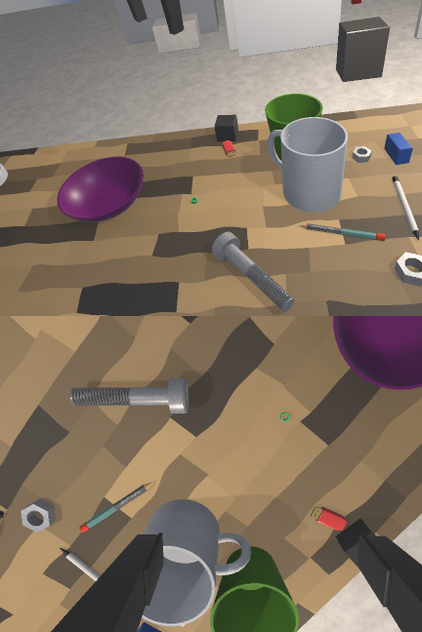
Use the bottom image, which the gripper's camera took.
Let me know the depth of the cup at (254,608). A rough figure will do. Answer: 45 cm
Depth-wise, which is further back, the mug at (183,571) or point (305,333)? Answer: The mug at (183,571)
Find the depth of the block at (351,539). A rough figure will do. Answer: 42 cm
